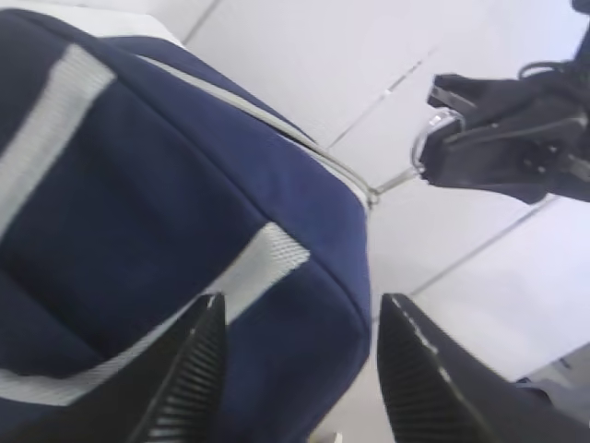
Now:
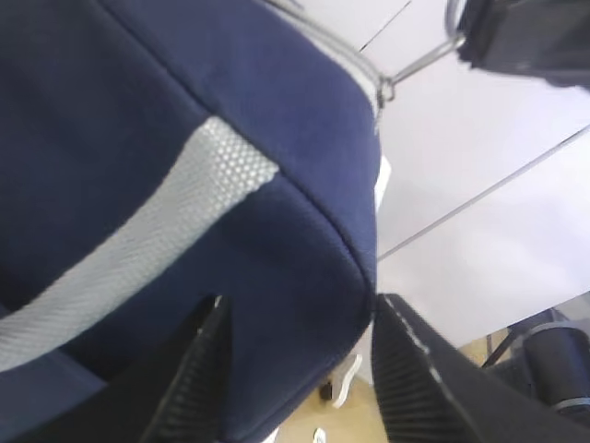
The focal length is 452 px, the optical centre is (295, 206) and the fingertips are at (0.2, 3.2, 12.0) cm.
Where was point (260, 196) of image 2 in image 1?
[298, 271]
